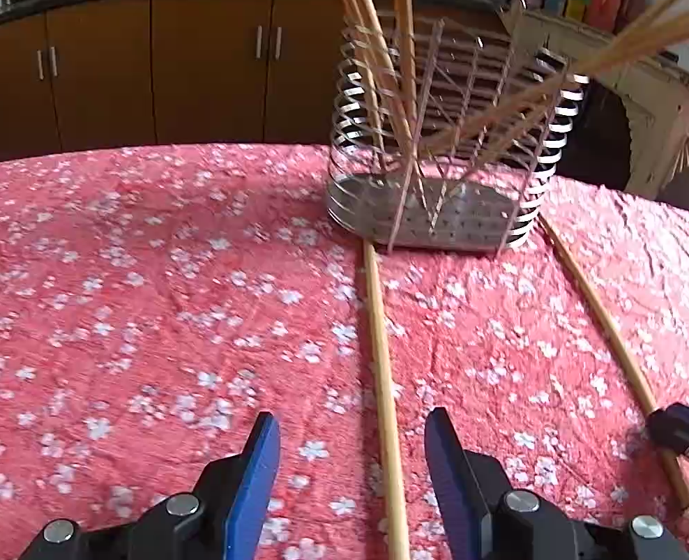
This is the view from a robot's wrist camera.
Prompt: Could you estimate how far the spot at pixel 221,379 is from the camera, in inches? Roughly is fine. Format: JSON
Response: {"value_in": 7}

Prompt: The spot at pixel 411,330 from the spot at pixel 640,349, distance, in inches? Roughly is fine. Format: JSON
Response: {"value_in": 6}

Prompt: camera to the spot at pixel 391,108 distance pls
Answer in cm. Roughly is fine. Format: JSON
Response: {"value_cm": 23}

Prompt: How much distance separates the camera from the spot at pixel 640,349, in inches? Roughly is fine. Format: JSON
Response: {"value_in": 9}

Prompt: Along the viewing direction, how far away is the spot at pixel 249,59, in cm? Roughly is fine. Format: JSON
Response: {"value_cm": 121}

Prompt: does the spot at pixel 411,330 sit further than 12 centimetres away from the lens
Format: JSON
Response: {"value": true}

